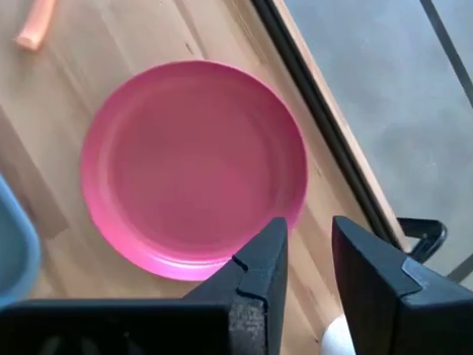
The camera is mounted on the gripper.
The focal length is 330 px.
<question>Where do I need to move, side to side and up and down, to be pointing at the orange-tan handle @ (30,36) in centimeters?</question>
<answer>left by 28.5 and up by 7.1</answer>
<question>How far forward along the tool axis does the orange-tan handle @ (30,36) sit relative to the gripper's fingertips in centimeters?</question>
<answer>28.8</answer>
